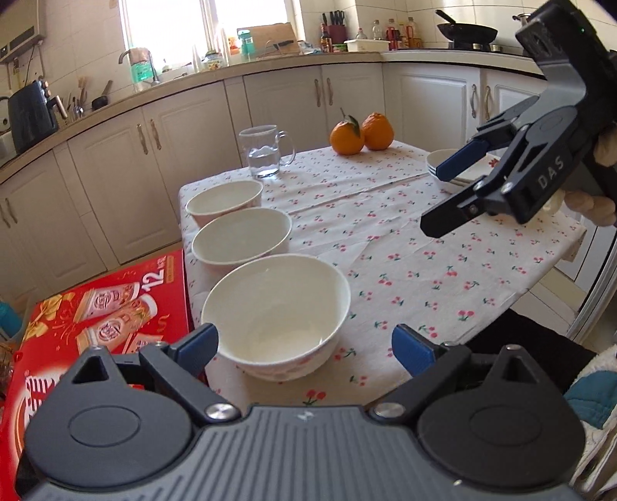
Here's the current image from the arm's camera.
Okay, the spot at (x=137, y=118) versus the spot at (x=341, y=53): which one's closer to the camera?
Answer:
The spot at (x=137, y=118).
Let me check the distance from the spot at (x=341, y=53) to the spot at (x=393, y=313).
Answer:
Roughly 136.3 cm.
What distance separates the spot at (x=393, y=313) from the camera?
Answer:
Roughly 25.0 cm.
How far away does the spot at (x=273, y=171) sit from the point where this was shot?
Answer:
Roughly 57.0 cm.
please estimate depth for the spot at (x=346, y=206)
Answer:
Roughly 42.5 cm.
